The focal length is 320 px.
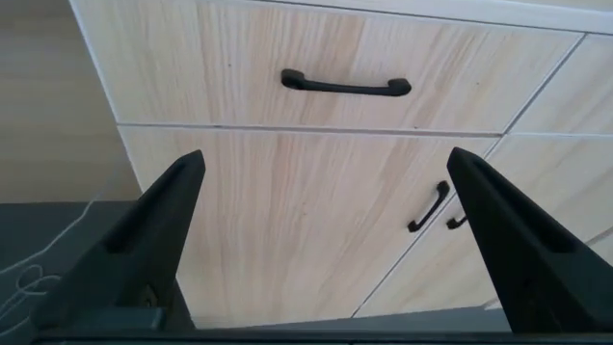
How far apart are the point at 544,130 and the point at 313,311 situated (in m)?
0.744

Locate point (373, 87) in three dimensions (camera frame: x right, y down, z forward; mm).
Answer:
(68, -87, 325)

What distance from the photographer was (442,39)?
0.306 metres

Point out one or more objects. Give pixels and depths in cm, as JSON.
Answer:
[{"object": "black handle", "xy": [345, 86], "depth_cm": 31.8}]

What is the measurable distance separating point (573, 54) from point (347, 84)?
25.7 centimetres

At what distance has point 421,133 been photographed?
420 millimetres

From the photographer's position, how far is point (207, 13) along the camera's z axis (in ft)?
0.822

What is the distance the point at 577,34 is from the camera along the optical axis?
0.330 meters

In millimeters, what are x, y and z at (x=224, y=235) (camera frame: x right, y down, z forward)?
(-143, 110, 542)

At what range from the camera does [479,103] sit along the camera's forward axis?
0.389 m

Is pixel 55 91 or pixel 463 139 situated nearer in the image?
pixel 463 139

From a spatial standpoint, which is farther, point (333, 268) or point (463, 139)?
point (333, 268)

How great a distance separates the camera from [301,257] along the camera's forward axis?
643mm

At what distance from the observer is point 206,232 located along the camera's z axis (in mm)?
523

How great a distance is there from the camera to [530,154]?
49.2 centimetres

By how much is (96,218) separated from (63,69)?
0.540m

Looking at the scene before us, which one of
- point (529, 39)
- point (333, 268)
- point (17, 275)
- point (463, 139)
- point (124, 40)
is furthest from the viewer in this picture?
point (17, 275)

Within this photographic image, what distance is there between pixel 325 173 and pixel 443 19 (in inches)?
9.67
